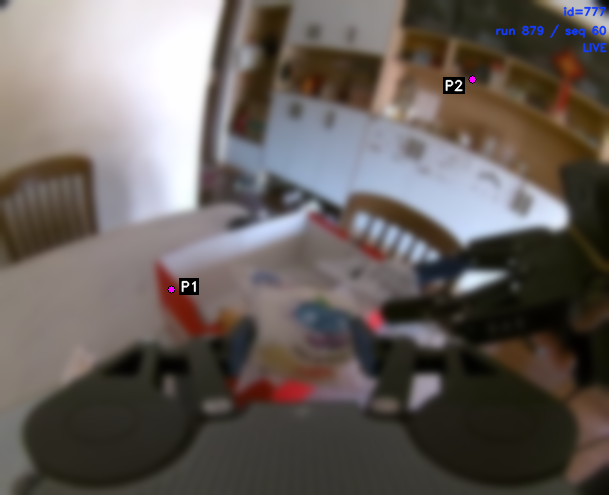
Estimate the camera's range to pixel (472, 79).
The camera is 140 cm from pixel (472, 79).

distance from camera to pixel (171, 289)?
It's 29 cm away.

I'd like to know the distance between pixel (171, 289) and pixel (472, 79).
About 209 cm, straight-line.

